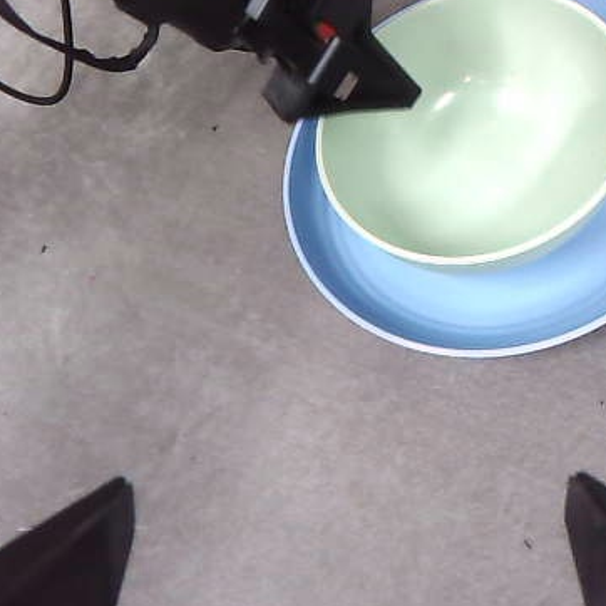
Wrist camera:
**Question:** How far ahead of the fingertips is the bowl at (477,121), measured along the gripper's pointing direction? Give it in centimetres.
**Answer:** 29.2

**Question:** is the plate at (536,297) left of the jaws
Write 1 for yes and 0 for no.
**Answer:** 0

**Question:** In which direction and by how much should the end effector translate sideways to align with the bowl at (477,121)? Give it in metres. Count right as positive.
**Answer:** 0.065

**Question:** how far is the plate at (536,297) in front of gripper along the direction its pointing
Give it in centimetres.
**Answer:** 21.9

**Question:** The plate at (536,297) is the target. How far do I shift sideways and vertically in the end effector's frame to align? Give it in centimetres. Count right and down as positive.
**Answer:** [8.4, 4.3]

